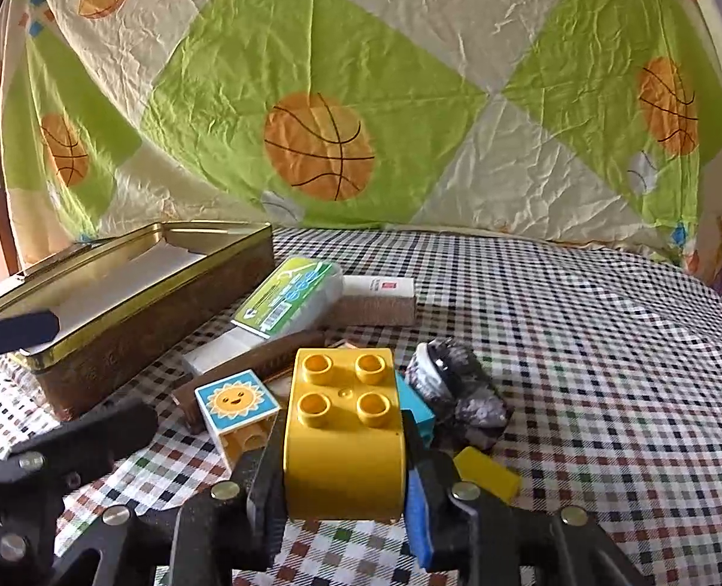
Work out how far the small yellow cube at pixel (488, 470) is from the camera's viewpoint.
It's 121 mm away.
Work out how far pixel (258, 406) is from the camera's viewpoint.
It's 152 mm away.
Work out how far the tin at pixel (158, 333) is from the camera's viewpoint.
It's 238 mm away.
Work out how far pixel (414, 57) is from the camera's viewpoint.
It's 410 mm away.
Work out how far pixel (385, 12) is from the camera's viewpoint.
It's 386 mm away.
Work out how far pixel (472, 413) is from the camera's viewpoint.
It's 159 mm away.
